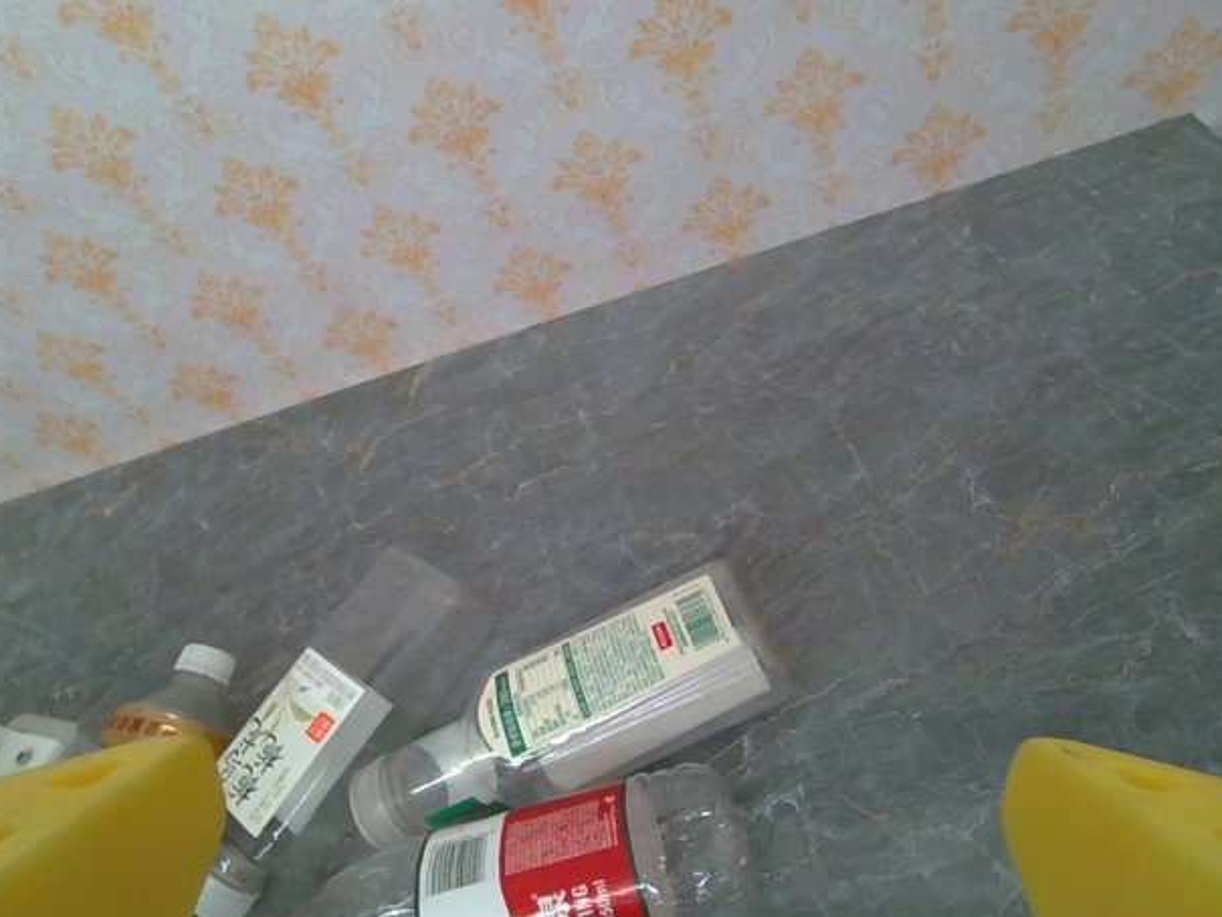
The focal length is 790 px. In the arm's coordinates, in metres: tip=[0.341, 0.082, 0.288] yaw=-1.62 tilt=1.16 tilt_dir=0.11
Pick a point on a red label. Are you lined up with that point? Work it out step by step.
Red label: pixel (572, 897)
Where the gripper would land if lowered straight down: below the image
Offset right in the image ≈ -0.093 m
Offset up in the image ≈ 0.031 m
Image right, in the arm's axes = (cos(yaw), sin(yaw)) = (cos(-1.62), sin(-1.62)) = (-0.049, -0.999)
Image up, in the arm's axes = (-sin(yaw), cos(yaw)) = (0.999, -0.049)
Move = offset right · image right + offset up · image up = -0.093 · (-0.049, -0.999) + 0.031 · (0.999, -0.049) = (0.036, 0.091) m
Goal = tip + move = (0.341, 0.082) + (0.036, 0.091) = (0.377, 0.173) m
Distance to move = √(0.036² + 0.091²) = 0.098 m
Lined up (within 0.02 m)? 0.098 ≥ 0.02, so no
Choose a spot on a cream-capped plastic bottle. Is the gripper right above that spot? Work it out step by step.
Cream-capped plastic bottle: pixel (671, 667)
Where the gripper would land if lowered straight down: below the image
Offset right in the image ≈ -0.048 m
Offset up in the image ≈ 0.113 m
Image right, in the arm's axes = (cos(yaw), sin(yaw)) = (cos(-1.62), sin(-1.62)) = (-0.049, -0.999)
Image up, in the arm's axes = (-sin(yaw), cos(yaw)) = (0.999, -0.049)
Move = offset right · image right + offset up · image up = -0.048 · (-0.049, -0.999) + 0.113 · (0.999, -0.049) = (0.115, 0.042) m
Goal = tip + move = (0.341, 0.082) + (0.115, 0.042) = (0.456, 0.124) m
Distance to move = √(0.115² + 0.042²) = 0.122 m
Lined up (within 0.02 m)? 0.122 ≥ 0.02, so no
